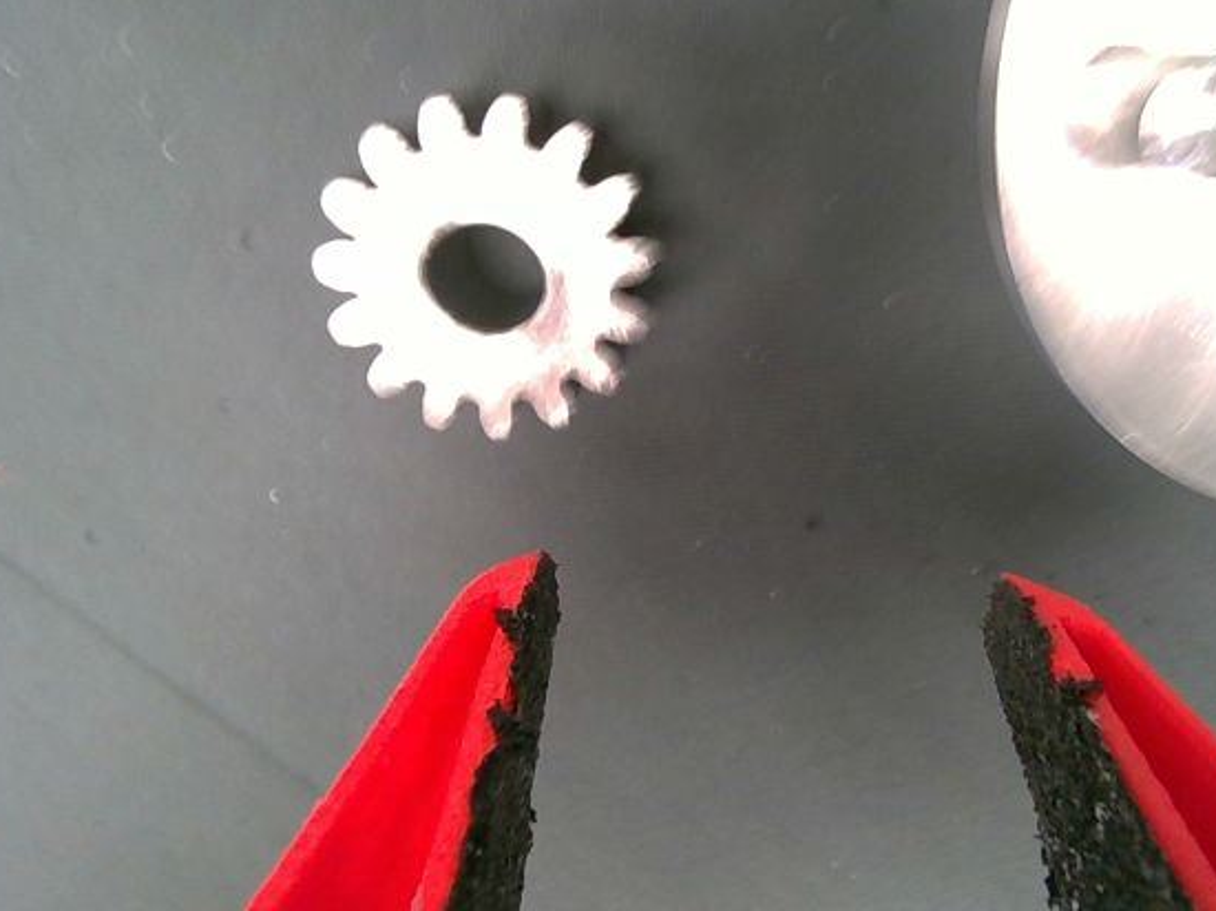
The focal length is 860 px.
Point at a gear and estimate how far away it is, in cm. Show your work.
Pixel: (465, 180)
Endpoints: (323, 244), (632, 283)
Size in pixels = √((632 − 323)² + (283 − 244)²) = 311 px
Actual size ≈ 4.3 cm
Depth = focal length × actual size / size in pixels = 860 × 4.3 / 311 = 11.9 cm
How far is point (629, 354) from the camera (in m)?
0.131
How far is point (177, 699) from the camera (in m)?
0.153
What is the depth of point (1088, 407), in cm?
13.4
